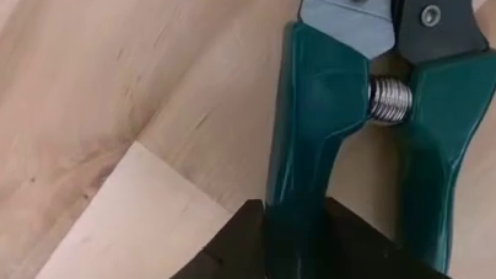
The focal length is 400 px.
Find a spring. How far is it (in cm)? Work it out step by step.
Location: (389, 91)
Edge pixels: (391, 78), (391, 124)
Size in pixels = 124 - 78 = 46 px
Real size: about 1.1 cm
Distance from the camera = focal length * real size / size in pixels = 400 * 1.1 / 46 = 9.6 cm
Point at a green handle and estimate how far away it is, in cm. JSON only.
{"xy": [454, 82], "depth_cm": 8.8}
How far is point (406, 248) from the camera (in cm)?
10.3
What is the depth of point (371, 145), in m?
0.11
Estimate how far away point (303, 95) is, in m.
0.09
